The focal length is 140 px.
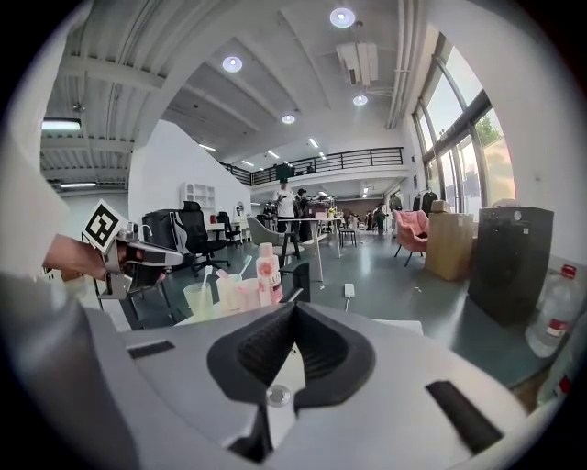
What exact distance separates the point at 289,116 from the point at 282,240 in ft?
19.722

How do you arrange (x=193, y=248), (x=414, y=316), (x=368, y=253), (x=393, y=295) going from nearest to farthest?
(x=414, y=316) → (x=393, y=295) → (x=193, y=248) → (x=368, y=253)

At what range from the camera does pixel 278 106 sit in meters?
5.243

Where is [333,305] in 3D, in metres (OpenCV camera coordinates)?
(0.319, 0.622, 1.129)

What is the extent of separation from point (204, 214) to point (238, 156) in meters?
5.603

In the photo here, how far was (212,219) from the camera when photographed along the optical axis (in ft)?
12.614

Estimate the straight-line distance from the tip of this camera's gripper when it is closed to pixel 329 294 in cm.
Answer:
137.7

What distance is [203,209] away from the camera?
356.1cm

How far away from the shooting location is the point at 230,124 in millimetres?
5639

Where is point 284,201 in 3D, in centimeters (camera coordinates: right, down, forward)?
(-26.5, -71.0, 288.9)

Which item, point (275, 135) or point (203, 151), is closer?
point (203, 151)

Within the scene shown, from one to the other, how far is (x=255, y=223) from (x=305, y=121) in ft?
23.258

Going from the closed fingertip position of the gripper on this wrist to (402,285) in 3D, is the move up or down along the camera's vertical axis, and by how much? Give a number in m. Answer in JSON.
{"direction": "down", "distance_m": 0.523}

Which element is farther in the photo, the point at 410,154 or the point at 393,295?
the point at 410,154

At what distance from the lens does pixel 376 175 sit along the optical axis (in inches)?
197.03

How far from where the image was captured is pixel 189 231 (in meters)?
1.857

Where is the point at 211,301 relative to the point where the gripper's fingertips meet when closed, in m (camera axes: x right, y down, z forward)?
(-0.255, 0.151, 0.254)

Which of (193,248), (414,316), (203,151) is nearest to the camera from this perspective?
(414,316)

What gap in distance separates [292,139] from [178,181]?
18.152ft

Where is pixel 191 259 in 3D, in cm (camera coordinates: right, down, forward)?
(-205.5, 47.4, 228.5)

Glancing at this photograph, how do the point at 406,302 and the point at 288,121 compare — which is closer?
the point at 406,302

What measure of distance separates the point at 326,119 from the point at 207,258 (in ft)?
23.811

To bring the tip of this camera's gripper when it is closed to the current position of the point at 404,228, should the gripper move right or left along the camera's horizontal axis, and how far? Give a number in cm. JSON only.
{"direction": "right", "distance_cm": 172.3}

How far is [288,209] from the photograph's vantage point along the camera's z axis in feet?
9.601

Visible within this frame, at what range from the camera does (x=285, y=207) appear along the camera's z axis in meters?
2.910

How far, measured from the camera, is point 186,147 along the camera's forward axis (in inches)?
115.52

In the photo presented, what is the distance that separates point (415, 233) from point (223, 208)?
17.170ft
